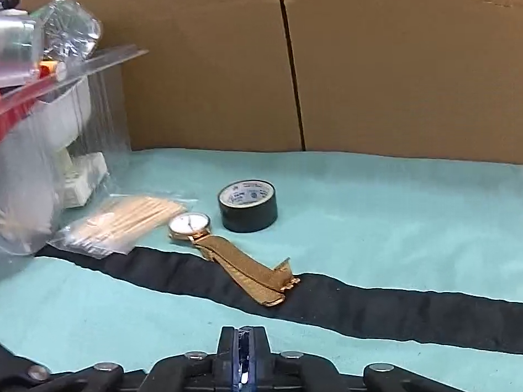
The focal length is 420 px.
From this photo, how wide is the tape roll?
3.7 cm
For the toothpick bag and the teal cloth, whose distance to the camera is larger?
the toothpick bag
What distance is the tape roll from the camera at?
26.2 cm
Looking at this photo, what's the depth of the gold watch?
24.5 cm
